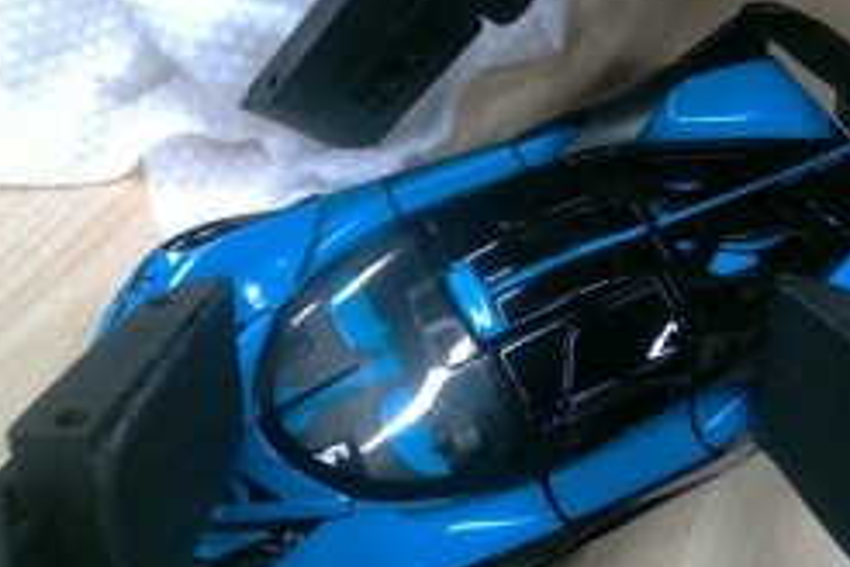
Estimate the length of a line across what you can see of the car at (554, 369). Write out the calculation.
Physical size ≈ 6.2 cm
Edges: (458, 155), (622, 521)
Size in the image = √((622 - 458)² + (521 - 155)²) = 401 px
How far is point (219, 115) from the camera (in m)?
0.151
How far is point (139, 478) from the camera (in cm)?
6.3
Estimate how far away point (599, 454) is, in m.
0.102
